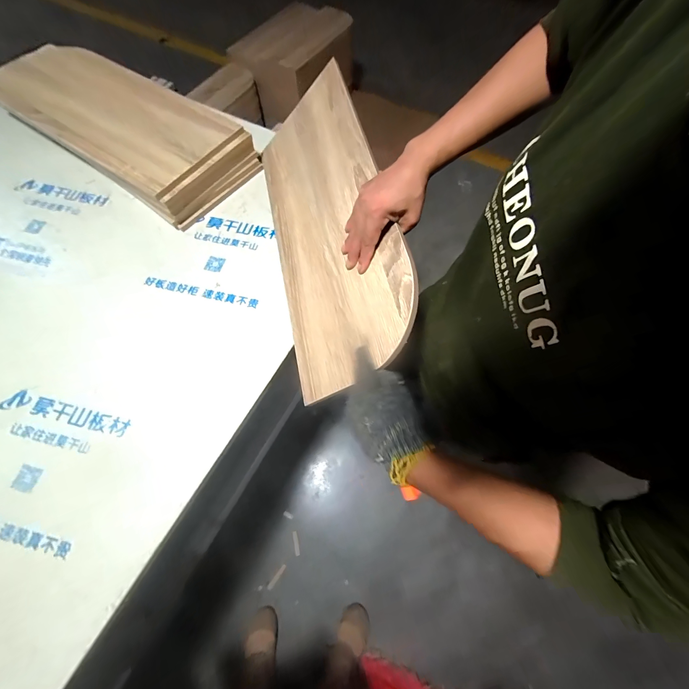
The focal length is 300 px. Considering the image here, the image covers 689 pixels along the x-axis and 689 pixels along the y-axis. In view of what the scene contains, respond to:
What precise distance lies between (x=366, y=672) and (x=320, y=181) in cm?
138.0

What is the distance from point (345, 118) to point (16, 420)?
2.393ft

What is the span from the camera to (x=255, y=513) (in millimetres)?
1112

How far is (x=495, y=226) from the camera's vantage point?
0.870ft

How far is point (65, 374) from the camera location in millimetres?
504

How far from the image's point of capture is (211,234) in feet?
1.996

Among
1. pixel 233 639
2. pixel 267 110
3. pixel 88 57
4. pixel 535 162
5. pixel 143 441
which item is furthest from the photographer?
pixel 267 110

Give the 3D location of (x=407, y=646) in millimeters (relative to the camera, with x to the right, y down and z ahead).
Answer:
(207, 989, 974)

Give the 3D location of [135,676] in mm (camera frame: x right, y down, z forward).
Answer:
(-604, 960, 859)

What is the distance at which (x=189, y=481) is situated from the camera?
1.436 ft

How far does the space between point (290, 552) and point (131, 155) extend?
123.1 centimetres

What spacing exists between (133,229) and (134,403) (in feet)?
1.210

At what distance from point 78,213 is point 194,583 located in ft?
3.775

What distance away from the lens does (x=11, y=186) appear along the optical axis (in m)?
0.655

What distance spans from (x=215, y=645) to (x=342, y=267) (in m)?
1.261

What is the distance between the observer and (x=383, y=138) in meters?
1.732

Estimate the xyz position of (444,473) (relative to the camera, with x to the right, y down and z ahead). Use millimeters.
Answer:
(95, 123, 282)

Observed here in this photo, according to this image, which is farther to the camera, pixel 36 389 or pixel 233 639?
pixel 233 639

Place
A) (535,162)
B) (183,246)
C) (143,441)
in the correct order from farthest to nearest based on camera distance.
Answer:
(183,246), (143,441), (535,162)

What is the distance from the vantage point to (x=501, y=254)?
259 mm

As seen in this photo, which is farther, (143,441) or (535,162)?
(143,441)

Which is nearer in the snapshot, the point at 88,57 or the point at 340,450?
the point at 88,57

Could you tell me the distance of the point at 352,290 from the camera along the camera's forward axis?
1.441 ft
